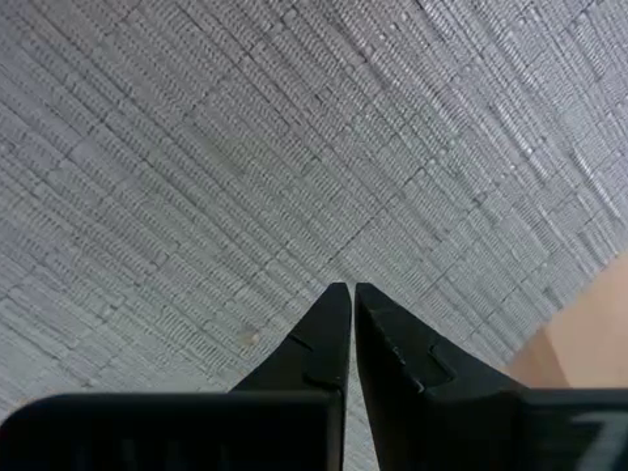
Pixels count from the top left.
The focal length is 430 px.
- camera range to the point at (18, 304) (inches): 4.3
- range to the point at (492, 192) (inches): 5.1
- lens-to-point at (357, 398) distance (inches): 5.5
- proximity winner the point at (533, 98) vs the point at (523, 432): point at (523, 432)
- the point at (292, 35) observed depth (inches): 4.2
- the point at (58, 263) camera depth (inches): 4.2
